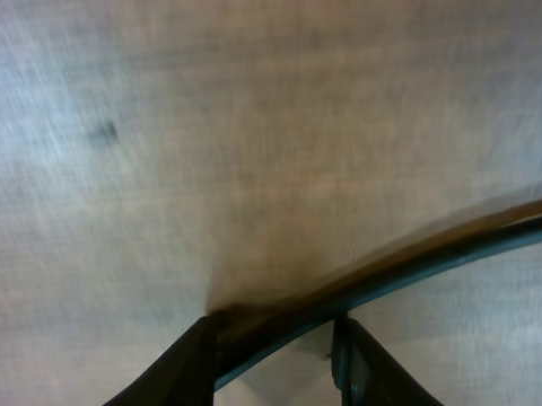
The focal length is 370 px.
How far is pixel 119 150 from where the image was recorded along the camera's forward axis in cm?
8.4

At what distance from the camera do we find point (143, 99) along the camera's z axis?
0.263ft

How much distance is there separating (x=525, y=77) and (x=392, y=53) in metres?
0.029

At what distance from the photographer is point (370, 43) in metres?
0.075

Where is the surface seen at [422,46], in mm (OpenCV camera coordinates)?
(32, -32, 75)

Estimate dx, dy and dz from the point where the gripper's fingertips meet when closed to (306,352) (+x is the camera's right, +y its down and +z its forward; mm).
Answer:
(7, 5, 3)

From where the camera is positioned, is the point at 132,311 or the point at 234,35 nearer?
the point at 234,35

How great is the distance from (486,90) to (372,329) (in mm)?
63

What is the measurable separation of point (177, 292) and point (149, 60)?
0.055m

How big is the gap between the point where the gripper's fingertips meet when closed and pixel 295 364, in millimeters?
11

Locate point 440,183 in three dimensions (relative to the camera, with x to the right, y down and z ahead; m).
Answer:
(0.039, -0.005, 0.083)

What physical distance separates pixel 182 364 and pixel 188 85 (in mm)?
56

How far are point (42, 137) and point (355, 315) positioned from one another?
8.6 centimetres

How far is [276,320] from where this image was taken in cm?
9.5

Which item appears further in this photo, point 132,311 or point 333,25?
point 132,311

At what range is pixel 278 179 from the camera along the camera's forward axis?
0.084 meters

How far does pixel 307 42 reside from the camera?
75 millimetres

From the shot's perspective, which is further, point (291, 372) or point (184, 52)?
point (291, 372)

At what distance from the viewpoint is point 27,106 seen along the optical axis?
0.082 m

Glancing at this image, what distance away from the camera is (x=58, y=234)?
90 mm

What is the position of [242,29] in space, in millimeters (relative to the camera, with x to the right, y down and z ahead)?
(-6, -36, 75)

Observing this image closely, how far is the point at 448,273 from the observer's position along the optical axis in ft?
0.292

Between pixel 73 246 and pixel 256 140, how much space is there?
52 mm

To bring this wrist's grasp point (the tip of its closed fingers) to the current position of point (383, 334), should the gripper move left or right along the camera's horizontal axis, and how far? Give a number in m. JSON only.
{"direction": "right", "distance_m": 0.027}
